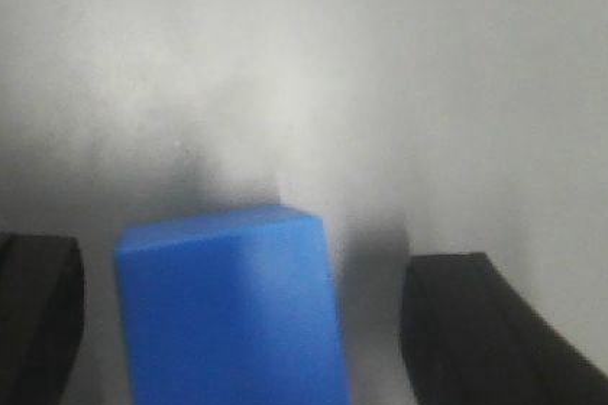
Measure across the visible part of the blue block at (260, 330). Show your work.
Real size: about 3.5 cm
Opposite edges: (125, 349), (339, 319)
Apparent size = sqrt((339 - 125)^2 + (349 - 319)^2) = 216 px
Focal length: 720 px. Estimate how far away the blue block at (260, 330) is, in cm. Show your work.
Depth = focal length * real size / apparent size = 720 * 3.5 / 216 = 11.7 cm
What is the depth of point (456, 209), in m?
0.148
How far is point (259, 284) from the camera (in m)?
0.118
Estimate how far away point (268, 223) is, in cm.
12.0
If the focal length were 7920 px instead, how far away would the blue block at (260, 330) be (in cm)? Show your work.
Depth = focal length * real size / apparent size = 7920 * 3.5 / 216 = 128.3 cm
